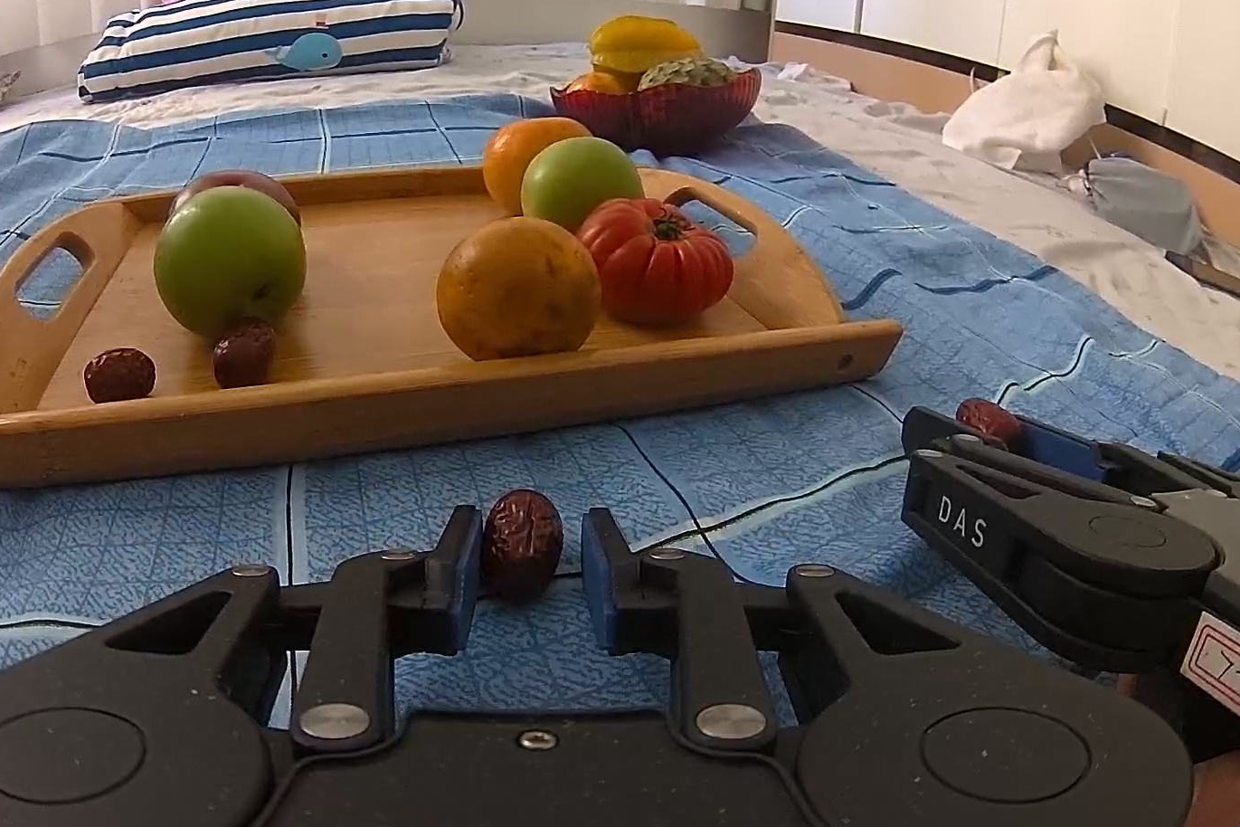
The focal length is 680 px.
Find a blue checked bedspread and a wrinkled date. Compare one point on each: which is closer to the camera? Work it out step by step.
Blue checked bedspread: at (722, 443), depth: about 21.6 cm
Wrinkled date: at (523, 541), depth: about 14.6 cm
Depths: 14.6 < 21.6
Answer: wrinkled date
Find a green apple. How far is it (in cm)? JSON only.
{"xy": [231, 261], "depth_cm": 21.7}
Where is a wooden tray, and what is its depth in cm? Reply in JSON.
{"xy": [396, 416], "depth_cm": 19.7}
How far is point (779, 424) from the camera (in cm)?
22.7
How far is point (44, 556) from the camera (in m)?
0.147
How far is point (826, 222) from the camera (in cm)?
38.8
